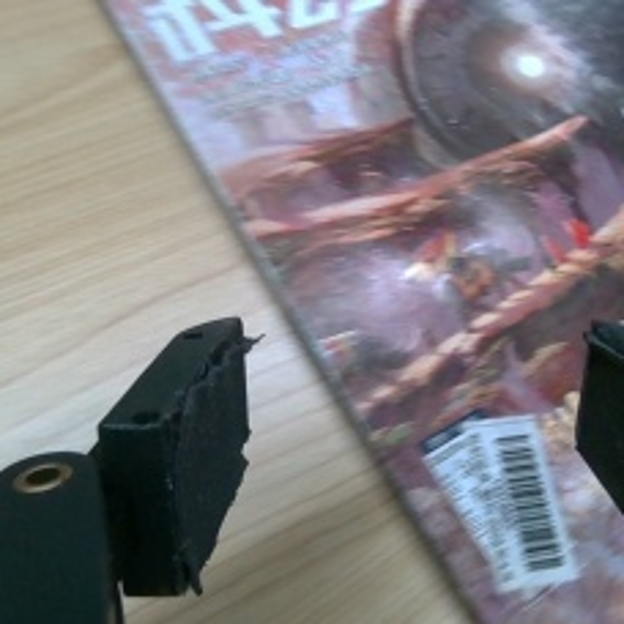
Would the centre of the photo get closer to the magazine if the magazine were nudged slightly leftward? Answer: yes
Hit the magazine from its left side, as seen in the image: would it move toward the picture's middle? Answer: no
